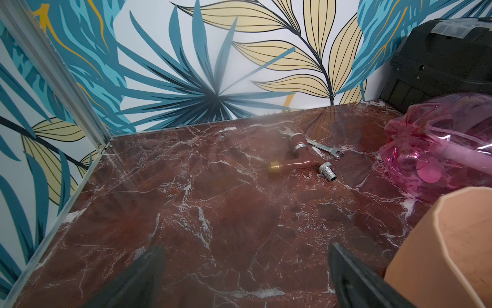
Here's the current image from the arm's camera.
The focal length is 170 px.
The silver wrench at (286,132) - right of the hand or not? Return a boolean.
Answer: True
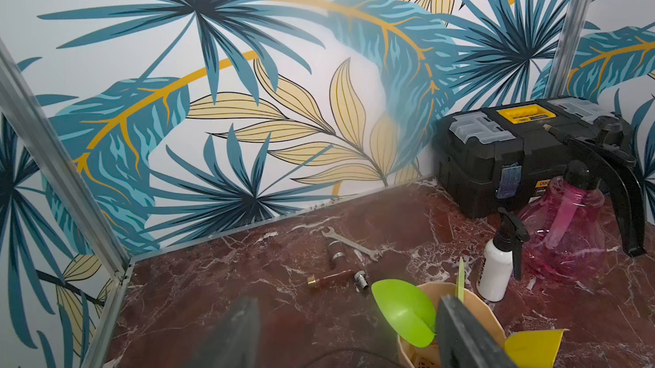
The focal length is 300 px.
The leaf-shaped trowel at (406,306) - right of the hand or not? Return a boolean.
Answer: True
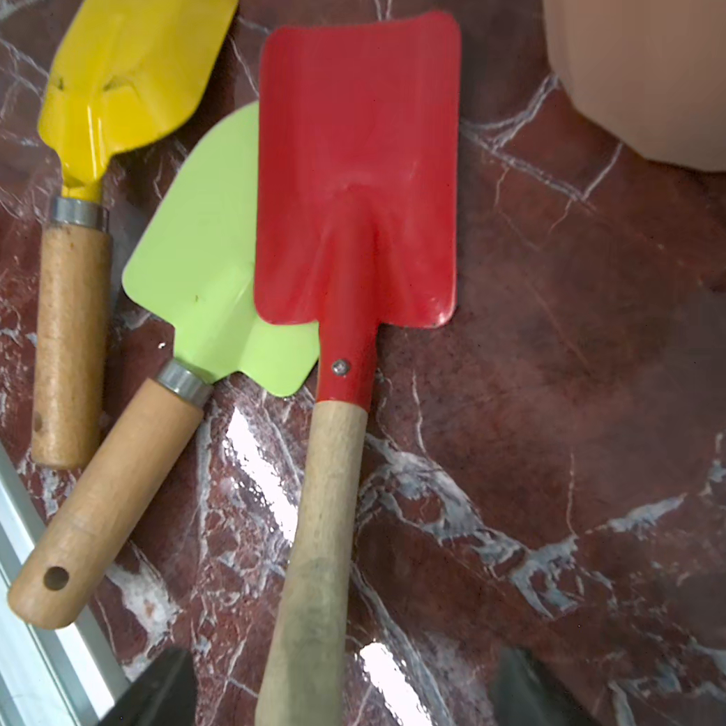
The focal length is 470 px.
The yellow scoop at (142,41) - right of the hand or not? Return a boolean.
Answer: False
